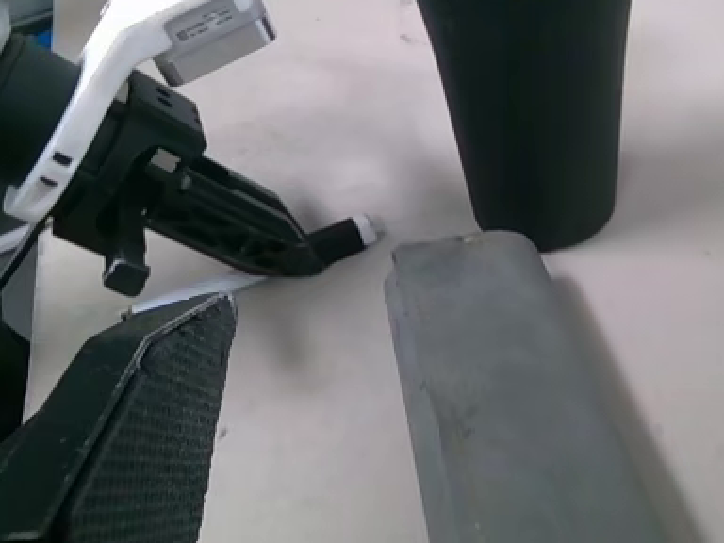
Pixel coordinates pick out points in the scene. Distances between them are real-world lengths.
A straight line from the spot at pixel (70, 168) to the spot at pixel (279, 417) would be 11 cm long.
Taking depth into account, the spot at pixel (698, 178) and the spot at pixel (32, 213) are 25 cm apart.
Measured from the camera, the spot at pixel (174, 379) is 8 cm away.
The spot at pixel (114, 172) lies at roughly 26 cm from the camera.
